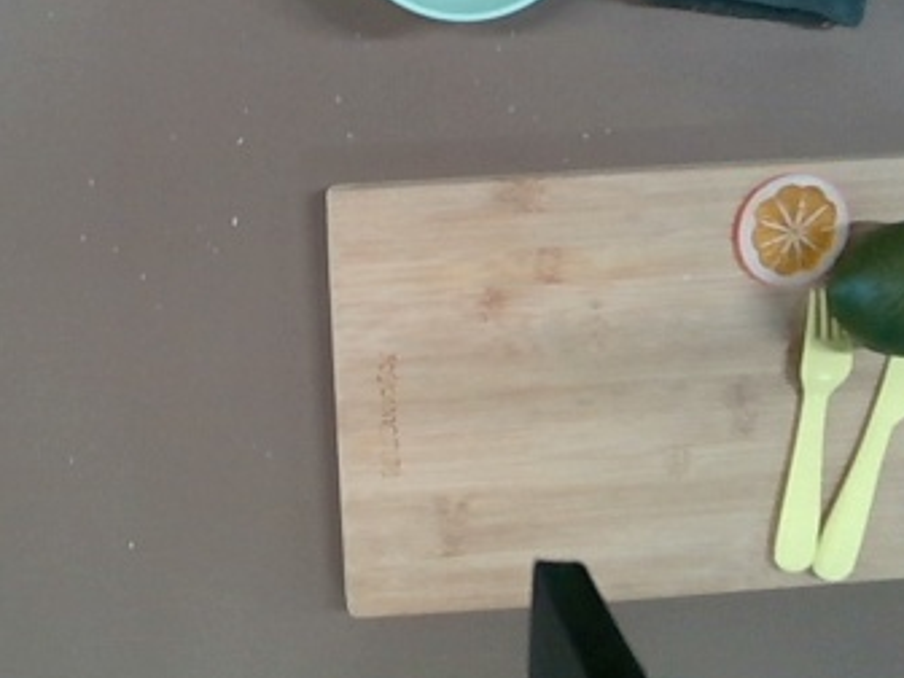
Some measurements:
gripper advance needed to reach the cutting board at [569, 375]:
0.36 meters
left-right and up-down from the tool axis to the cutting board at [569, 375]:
Right 0.15 meters, down 0.07 meters
